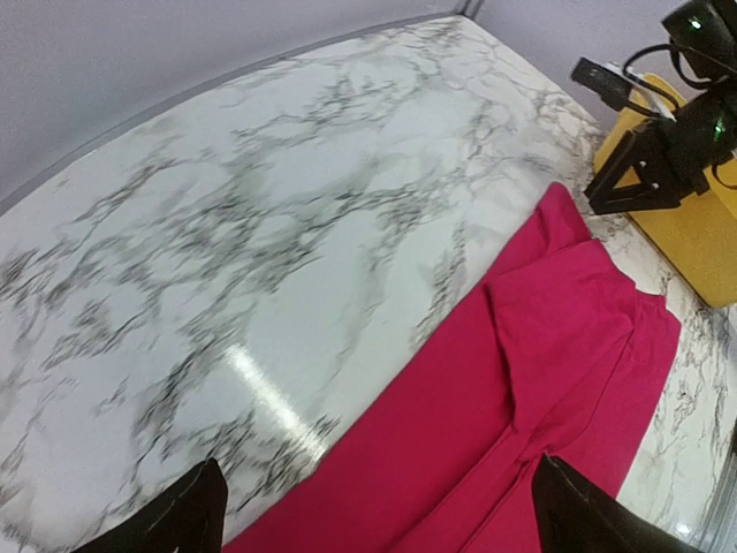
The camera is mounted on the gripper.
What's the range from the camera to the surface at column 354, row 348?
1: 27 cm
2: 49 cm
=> 1
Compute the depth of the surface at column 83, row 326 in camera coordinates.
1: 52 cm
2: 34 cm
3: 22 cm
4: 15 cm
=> 3
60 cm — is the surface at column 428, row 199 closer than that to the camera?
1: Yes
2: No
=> 1
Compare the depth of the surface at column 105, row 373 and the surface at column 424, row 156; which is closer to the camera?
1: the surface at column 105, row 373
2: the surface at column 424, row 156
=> 1
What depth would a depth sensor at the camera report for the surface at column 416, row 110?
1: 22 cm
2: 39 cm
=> 2
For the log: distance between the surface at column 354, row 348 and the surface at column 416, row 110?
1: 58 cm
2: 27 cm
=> 2
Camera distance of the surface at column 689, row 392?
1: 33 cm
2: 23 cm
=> 1
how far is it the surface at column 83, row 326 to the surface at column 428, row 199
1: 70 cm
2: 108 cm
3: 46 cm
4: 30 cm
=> 4
